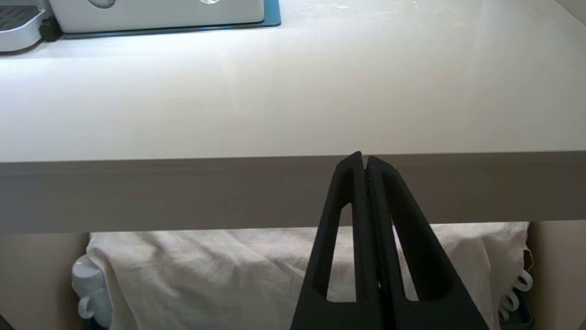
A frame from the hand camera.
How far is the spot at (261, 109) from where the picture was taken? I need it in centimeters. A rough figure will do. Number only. 46
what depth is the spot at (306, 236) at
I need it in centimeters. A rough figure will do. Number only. 72
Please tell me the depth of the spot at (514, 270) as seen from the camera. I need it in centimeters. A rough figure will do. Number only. 69
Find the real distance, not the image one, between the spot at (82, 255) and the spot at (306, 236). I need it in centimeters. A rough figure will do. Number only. 39
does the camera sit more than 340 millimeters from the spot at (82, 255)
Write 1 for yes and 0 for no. 1
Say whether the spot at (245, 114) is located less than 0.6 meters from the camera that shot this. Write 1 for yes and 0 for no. 1
